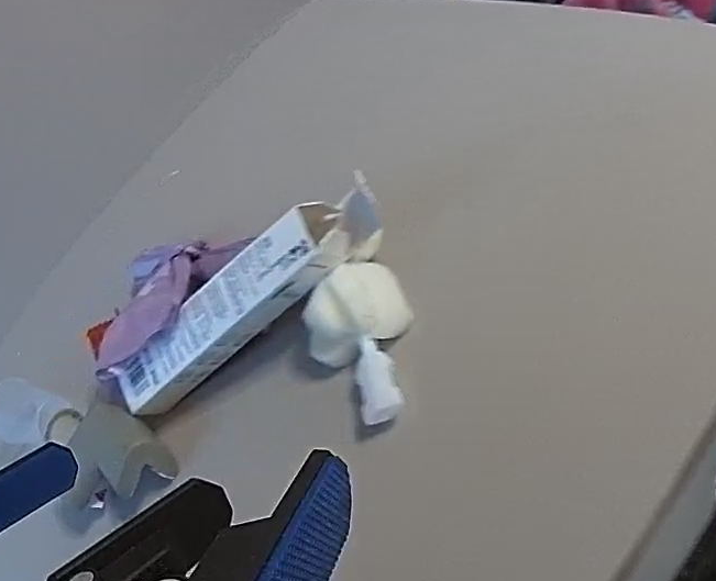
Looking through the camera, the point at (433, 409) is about 10.7 in away.
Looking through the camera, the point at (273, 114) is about 19.6 in away.
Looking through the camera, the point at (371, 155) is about 15.7 in away.
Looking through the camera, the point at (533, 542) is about 8.5 in away.
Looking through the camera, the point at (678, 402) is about 8.5 in away.
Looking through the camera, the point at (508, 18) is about 16.4 in away.
